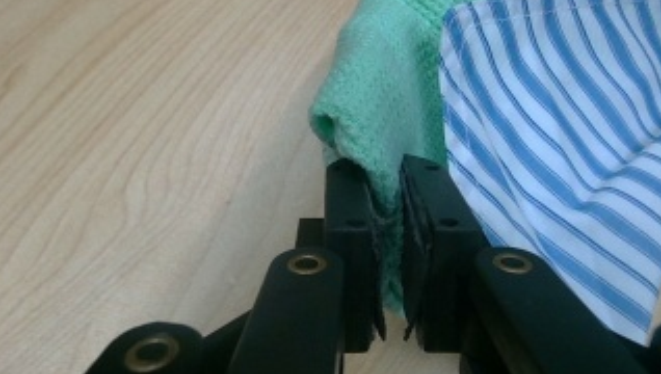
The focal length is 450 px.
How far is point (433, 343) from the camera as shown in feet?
0.267

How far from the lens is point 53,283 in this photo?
0.155 metres

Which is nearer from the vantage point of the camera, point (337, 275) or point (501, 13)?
point (337, 275)

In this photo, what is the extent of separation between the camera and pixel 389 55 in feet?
0.348

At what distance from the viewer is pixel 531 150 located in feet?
0.422

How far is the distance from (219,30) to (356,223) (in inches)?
5.52

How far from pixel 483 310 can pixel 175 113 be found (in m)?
0.146

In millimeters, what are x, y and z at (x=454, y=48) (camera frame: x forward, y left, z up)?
(122, -34, 37)

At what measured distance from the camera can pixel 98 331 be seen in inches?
5.88

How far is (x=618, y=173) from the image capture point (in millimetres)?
131

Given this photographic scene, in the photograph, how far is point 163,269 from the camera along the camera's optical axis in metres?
0.156

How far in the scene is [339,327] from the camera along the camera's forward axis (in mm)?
62

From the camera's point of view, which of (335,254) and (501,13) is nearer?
(335,254)

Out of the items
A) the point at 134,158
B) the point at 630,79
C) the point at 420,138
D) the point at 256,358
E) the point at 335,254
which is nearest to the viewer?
the point at 256,358

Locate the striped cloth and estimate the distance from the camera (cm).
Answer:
(585, 109), 13.5 cm

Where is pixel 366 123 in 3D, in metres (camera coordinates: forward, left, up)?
(0.096, -0.008, 0.013)

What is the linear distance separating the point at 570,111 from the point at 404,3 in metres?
0.061

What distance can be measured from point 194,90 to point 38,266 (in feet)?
0.276
